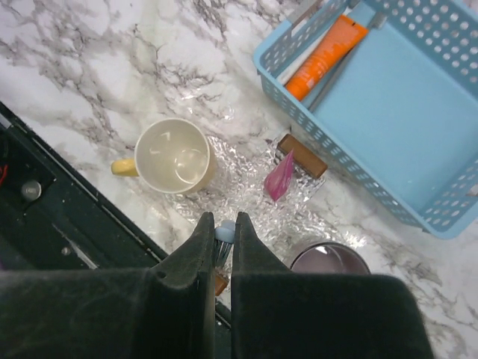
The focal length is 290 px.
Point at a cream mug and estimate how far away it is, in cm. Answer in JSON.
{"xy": [175, 160], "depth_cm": 40.0}
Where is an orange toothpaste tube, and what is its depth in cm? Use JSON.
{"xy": [346, 33], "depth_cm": 39.2}
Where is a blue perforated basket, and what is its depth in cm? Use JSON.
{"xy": [397, 117], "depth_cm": 39.4}
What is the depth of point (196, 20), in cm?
42.8
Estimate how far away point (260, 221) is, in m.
0.398
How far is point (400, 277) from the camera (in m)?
0.381
